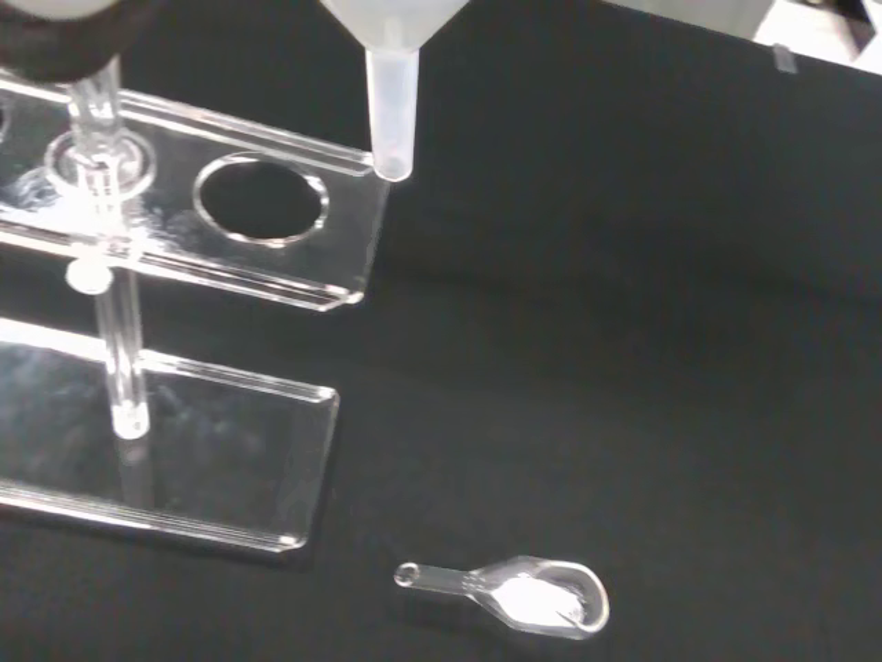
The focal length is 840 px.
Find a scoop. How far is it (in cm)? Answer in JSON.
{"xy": [536, 596], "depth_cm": 42.0}
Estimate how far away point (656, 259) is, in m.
0.61
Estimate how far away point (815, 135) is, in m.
0.74
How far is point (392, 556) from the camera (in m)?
0.43
